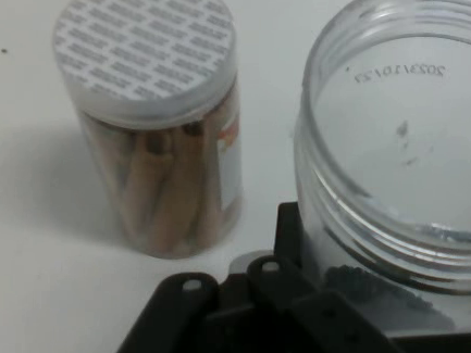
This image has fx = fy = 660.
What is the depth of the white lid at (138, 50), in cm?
22.4
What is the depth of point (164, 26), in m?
0.24
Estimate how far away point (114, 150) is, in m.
0.25
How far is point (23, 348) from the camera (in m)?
0.29
